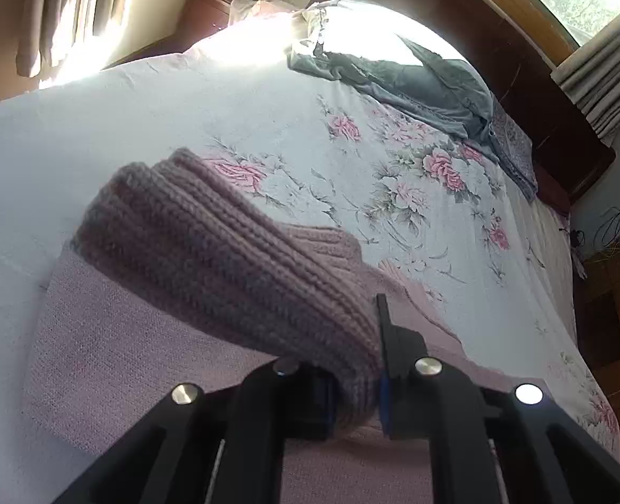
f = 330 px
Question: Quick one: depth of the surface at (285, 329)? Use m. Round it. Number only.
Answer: 0.07

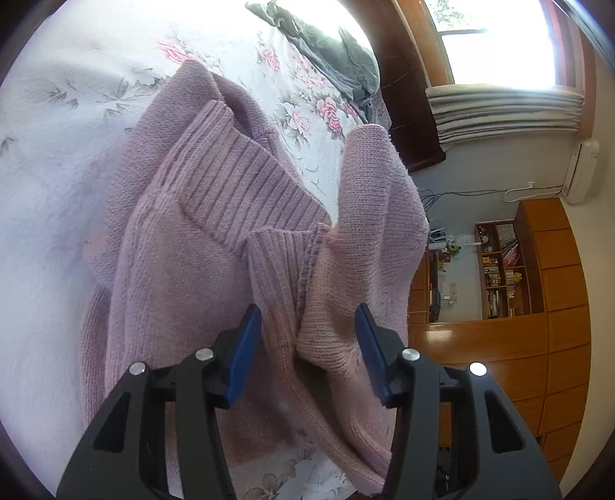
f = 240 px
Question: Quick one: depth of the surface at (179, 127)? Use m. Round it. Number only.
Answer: 0.11

